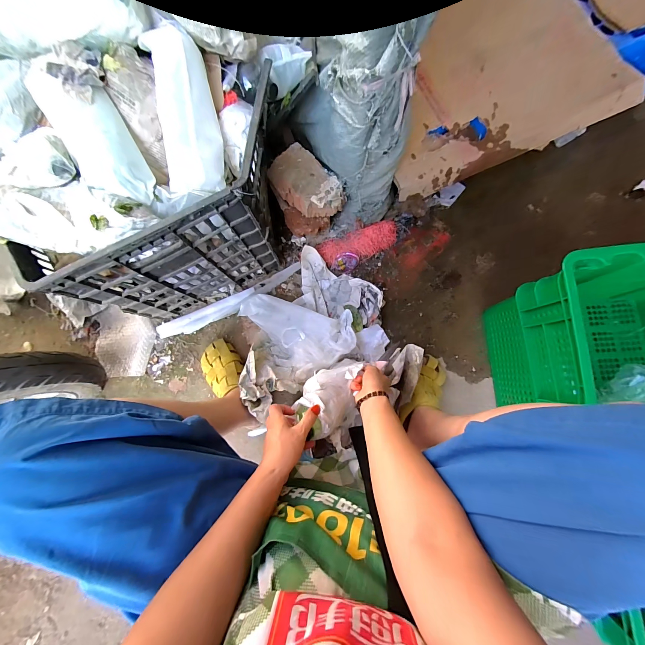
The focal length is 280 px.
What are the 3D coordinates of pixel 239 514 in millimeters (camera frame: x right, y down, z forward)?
(-104, 239, 345)

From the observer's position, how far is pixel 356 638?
0.720ft

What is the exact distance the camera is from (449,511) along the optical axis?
31.6cm

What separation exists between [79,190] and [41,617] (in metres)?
1.085

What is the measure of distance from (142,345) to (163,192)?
0.461m

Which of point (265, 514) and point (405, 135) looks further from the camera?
point (405, 135)

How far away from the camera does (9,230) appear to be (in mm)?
456

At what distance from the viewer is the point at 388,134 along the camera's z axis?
0.511 metres

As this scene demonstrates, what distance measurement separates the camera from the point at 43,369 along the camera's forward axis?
529 millimetres

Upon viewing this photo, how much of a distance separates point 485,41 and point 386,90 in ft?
1.806

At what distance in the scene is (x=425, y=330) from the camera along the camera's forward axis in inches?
29.81

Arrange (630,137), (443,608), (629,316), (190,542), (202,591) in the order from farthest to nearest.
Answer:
(630,137) → (629,316) → (190,542) → (202,591) → (443,608)

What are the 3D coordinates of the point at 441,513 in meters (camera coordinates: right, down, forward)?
(0.134, 0.215, 0.312)

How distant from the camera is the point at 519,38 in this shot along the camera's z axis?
0.710m

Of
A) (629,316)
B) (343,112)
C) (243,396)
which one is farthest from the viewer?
(629,316)

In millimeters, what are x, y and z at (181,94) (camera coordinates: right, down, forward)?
(-251, -408, 494)

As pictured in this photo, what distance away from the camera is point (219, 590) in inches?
11.79

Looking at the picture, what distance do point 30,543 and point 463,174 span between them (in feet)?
3.144

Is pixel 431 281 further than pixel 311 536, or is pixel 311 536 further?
pixel 431 281

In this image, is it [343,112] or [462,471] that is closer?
[462,471]

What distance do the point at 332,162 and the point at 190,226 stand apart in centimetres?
36.1

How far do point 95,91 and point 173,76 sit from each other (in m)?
0.137

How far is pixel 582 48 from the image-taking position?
0.701m
